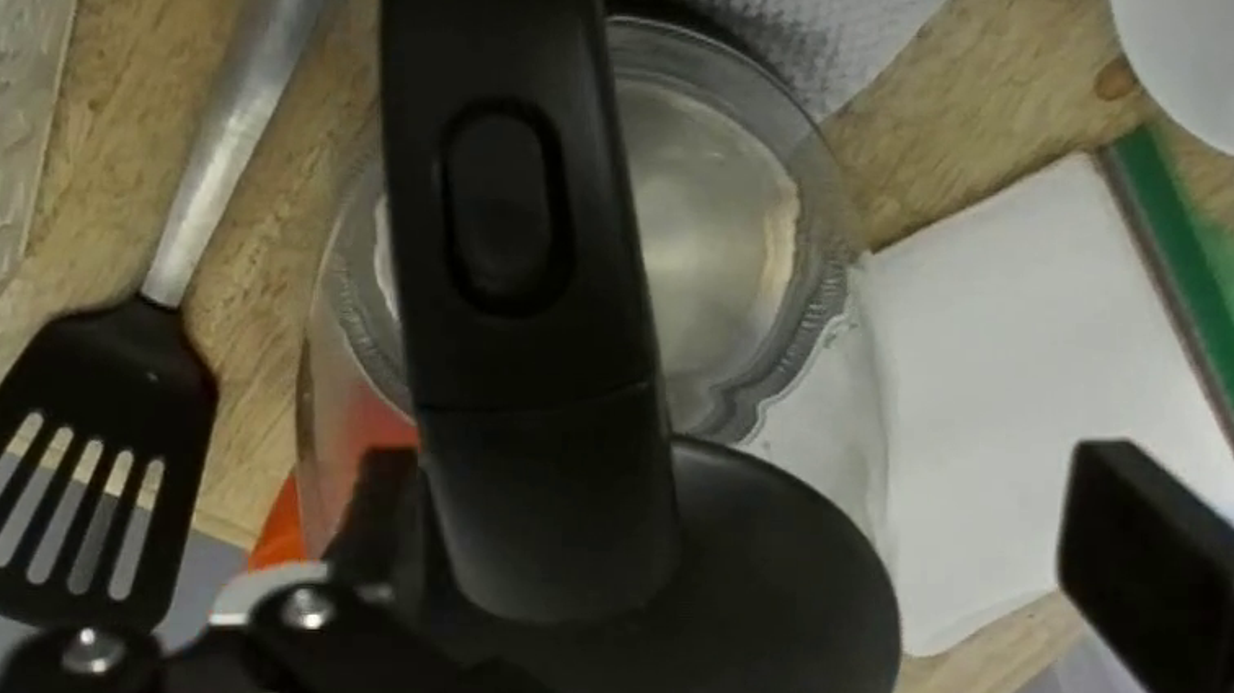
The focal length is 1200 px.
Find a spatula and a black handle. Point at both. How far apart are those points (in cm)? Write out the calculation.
Spatula: pixel (56, 553), depth: about 40.3 cm
Black handle: pixel (519, 276), depth: about 17.4 cm
Difference in the image plane: about 17.5 cm
Depth difference = 40.3 - 17.4 = 22.9 cm
Total distance = sqrt(difference in the image plane^2 + depth difference^2) = sqrt(17.5^2 + 22.9^2) = 28.8 cm
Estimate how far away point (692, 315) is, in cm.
23.2
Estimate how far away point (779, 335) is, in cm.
23.7
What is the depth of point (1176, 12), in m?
0.317
